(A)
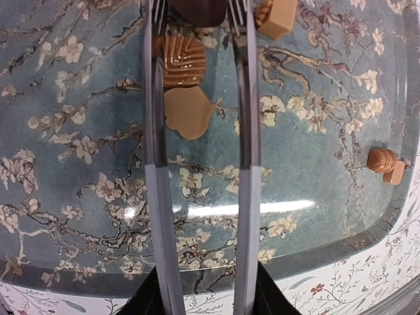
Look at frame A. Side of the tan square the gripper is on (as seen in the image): left
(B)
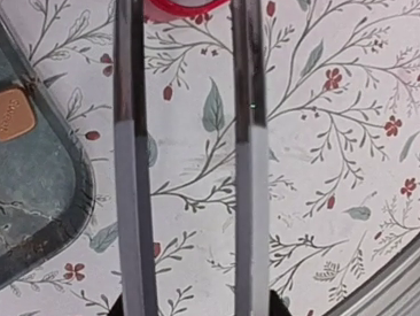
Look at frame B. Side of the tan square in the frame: left.
